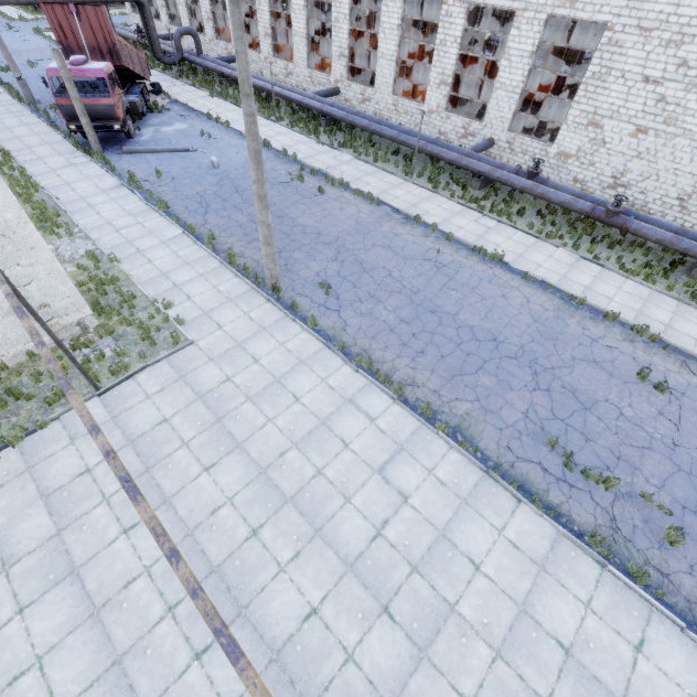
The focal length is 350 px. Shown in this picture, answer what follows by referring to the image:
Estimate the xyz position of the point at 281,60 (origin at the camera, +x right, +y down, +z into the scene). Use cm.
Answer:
(-573, -2479, 3049)

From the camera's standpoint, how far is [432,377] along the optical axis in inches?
435

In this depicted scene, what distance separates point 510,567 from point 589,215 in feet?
53.4

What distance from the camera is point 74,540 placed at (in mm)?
7615

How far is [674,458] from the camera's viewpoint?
31.7ft

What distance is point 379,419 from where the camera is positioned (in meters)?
9.97

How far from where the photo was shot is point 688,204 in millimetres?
17409

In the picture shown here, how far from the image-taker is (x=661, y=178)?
17618 mm

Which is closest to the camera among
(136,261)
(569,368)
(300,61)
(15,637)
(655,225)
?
(15,637)

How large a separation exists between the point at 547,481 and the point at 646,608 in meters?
2.87

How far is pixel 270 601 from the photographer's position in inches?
279

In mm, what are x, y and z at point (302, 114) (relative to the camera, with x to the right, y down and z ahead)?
(-3479, -17819, 26949)

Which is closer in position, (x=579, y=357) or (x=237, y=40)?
(x=237, y=40)

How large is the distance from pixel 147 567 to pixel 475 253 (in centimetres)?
1571

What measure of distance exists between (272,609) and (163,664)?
6.70 ft

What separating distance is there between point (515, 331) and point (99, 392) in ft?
43.9

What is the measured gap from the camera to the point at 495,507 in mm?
8548

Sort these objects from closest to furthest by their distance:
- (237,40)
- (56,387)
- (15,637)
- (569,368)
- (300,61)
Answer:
(15,637) → (237,40) → (56,387) → (569,368) → (300,61)

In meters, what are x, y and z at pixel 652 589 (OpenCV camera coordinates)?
(6.56, 5.20, 7.60)

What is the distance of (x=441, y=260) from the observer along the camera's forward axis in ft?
49.8

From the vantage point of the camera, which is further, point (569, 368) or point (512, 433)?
point (569, 368)

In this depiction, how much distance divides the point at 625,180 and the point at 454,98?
46.2ft
